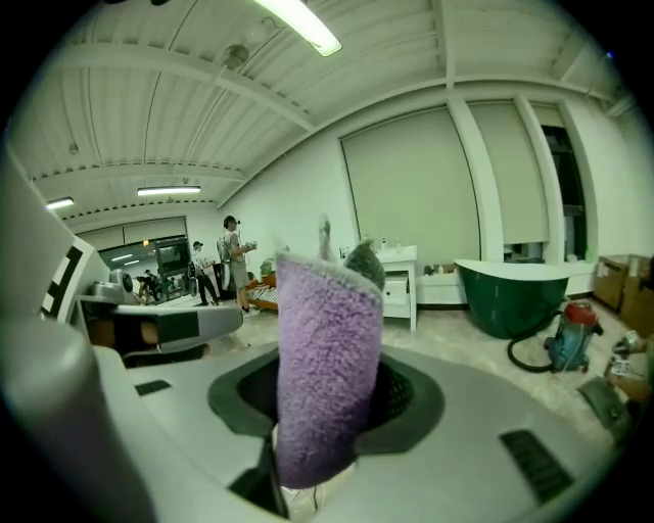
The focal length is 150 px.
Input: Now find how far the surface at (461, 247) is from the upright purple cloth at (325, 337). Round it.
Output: 2.2 m
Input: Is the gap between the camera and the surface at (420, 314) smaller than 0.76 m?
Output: no
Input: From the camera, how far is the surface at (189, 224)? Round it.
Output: 3.2 m
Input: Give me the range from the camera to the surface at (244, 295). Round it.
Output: 2.5 m
